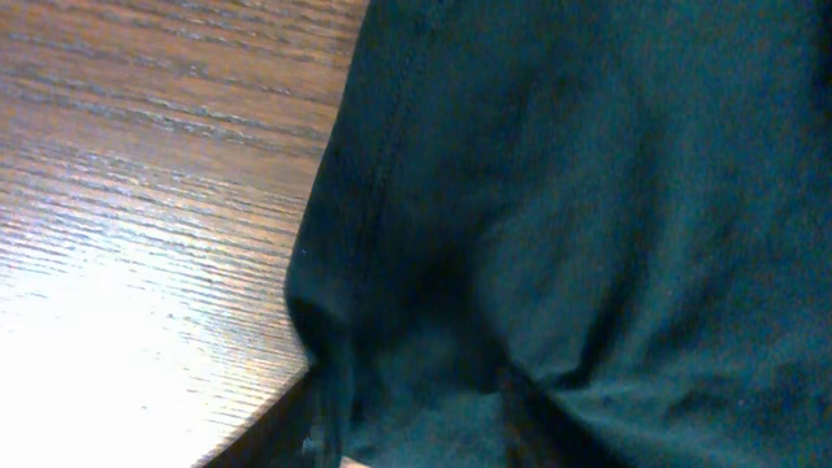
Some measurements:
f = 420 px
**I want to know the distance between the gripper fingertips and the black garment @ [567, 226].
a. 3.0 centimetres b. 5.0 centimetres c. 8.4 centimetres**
b

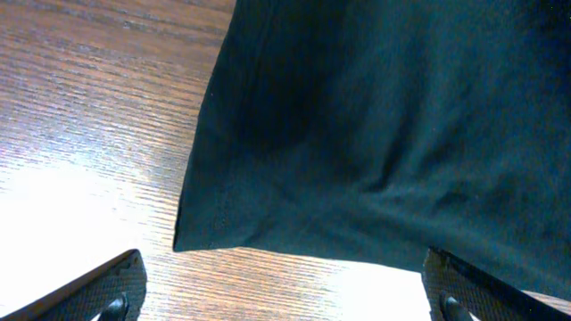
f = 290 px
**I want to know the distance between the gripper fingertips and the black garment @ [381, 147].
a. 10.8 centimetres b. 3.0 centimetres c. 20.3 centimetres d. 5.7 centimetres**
d

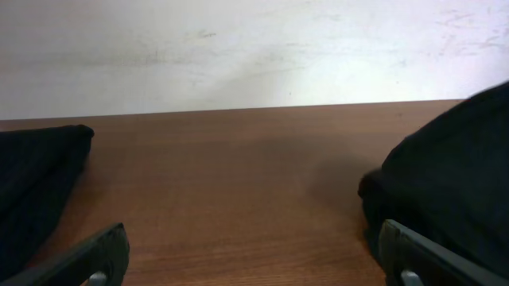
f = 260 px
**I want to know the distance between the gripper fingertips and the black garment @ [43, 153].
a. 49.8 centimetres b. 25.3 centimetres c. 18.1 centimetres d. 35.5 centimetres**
d

